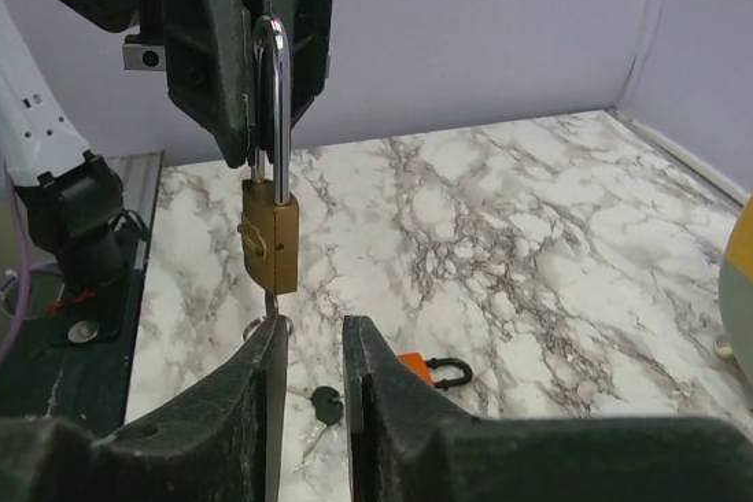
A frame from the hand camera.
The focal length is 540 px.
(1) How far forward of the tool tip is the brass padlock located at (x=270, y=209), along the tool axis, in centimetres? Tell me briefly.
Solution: It's 2.4cm.
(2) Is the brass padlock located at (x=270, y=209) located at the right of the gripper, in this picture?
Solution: no
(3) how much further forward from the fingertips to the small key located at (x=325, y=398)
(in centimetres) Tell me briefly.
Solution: That'd be 11.9cm.
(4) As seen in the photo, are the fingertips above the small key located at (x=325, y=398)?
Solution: Yes.
